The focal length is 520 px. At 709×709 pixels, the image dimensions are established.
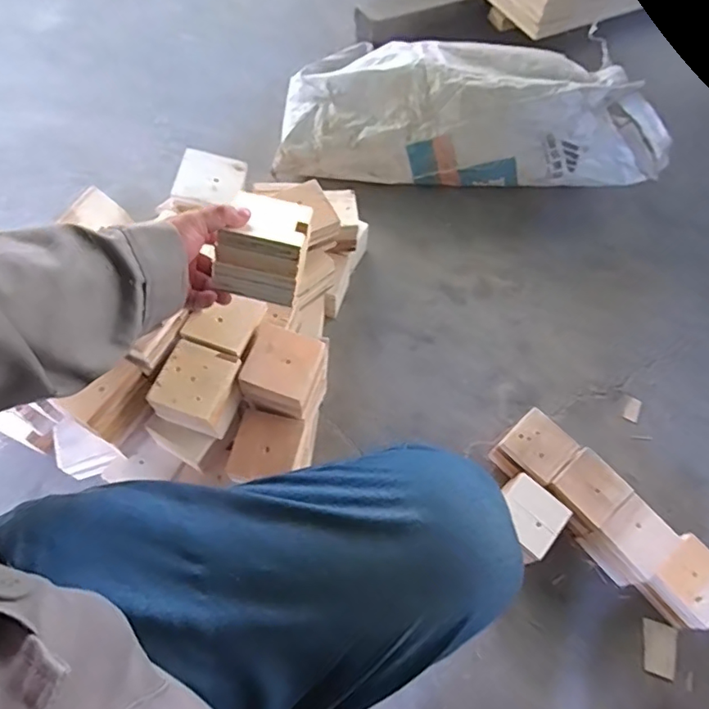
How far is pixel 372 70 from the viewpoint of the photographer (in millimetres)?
1148

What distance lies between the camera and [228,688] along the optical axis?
342 mm

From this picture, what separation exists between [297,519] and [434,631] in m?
0.119

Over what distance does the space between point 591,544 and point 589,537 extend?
0.043ft

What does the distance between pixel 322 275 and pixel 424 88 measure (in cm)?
52.8

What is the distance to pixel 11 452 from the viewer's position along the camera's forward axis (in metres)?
0.852

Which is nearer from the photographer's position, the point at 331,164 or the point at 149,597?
the point at 149,597

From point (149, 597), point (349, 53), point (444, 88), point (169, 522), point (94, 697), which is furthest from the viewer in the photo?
point (349, 53)

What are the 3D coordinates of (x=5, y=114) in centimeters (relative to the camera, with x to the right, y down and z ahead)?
(-78.1, -53.7, 117.3)

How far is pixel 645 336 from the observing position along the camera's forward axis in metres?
1.034

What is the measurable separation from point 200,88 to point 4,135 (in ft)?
1.523

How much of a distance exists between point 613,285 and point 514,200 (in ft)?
0.925

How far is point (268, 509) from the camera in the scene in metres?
0.364

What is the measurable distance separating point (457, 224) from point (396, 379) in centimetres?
41.1

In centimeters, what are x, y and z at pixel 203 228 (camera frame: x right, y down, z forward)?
(-14.6, -12.2, 50.7)

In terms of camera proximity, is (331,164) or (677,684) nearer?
(677,684)

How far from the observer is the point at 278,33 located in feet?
5.056

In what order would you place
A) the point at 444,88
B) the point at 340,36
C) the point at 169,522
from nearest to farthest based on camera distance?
the point at 169,522, the point at 444,88, the point at 340,36

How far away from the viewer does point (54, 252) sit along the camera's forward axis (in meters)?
0.405

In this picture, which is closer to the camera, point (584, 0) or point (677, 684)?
point (677, 684)

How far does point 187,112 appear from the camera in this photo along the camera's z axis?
4.140 ft

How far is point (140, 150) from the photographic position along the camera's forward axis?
3.888 feet

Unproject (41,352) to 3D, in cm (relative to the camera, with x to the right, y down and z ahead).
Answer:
(-23.9, -0.2, 40.0)
